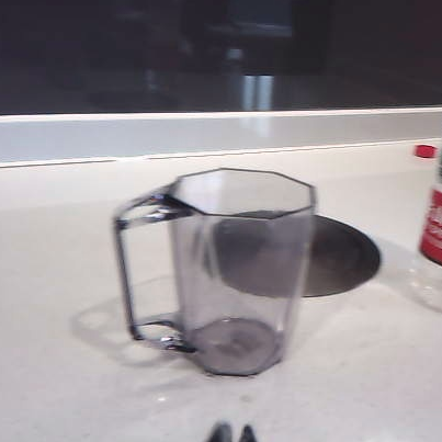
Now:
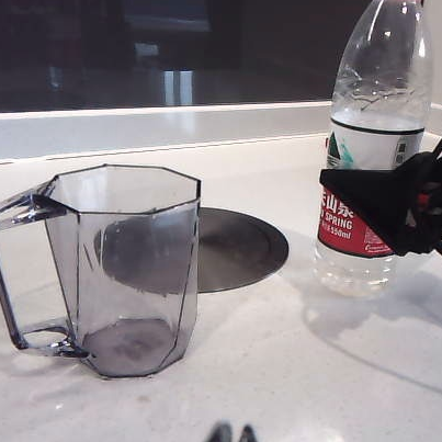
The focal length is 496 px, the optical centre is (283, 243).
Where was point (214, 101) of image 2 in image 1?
[299, 106]
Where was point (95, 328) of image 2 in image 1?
[200, 325]
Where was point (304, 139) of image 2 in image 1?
[391, 147]
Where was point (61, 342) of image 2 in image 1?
[173, 336]
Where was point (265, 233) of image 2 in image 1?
[357, 241]
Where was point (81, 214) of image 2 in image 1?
[205, 215]
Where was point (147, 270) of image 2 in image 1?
[258, 273]
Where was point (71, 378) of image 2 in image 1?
[178, 372]
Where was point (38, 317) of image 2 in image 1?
[145, 310]
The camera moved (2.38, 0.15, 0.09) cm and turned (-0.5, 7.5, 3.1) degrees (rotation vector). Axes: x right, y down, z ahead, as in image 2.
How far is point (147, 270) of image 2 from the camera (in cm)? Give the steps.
In image 1: (258, 273)
Lens distortion: small
With the camera's turn undone = (258, 273) rotated by (0.5, -7.5, -3.1) degrees = (194, 272)
Shift in x = 194 − 147 = 47 px
Pixels from centre = 194 − 283 = -89 px
Depth = (focal length × move right − pixels from centre × move ahead) / shift = (496 × 2.38 − (-89) × 0.09) / 47 = (1180.48 − (-8.01)) / 47 = 1188.49 / 47 = 25.3 cm
